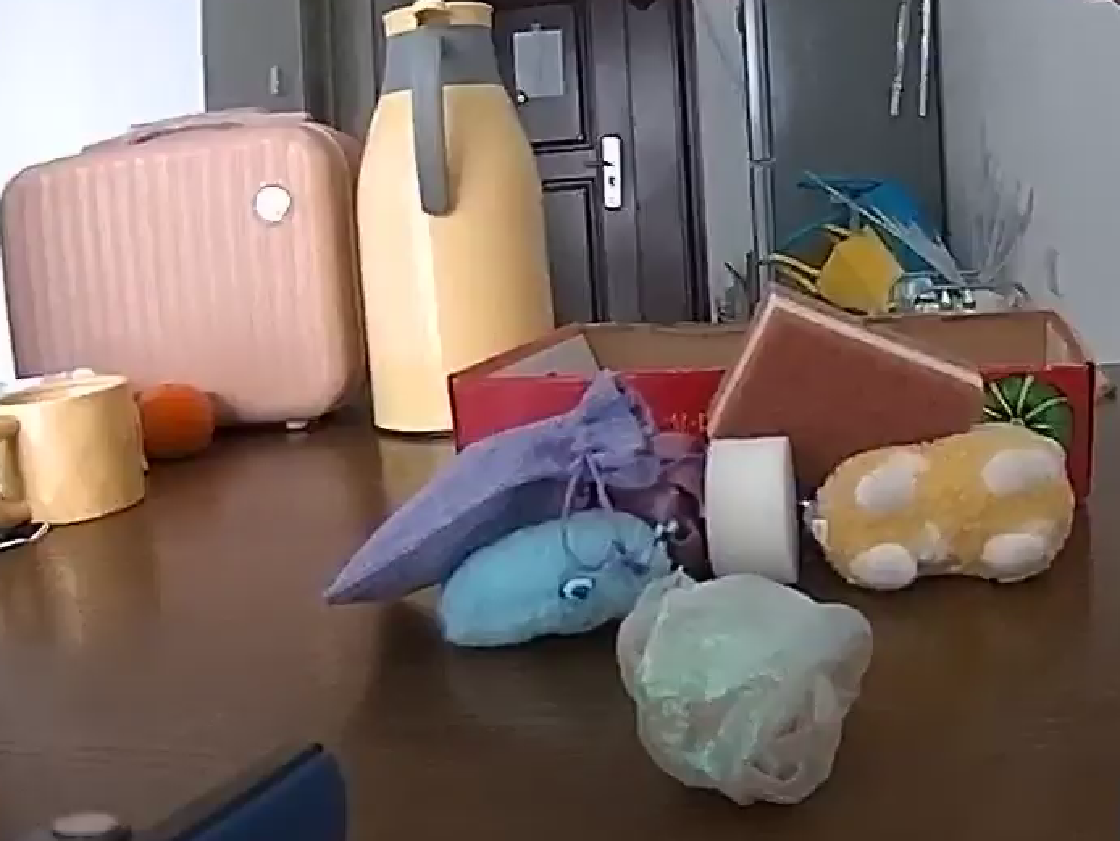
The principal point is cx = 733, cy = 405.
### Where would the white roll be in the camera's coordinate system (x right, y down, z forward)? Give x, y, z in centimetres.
(0.4, 1.5, 46.2)

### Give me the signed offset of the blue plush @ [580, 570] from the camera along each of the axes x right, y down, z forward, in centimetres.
(-5.7, 3.7, 42.4)

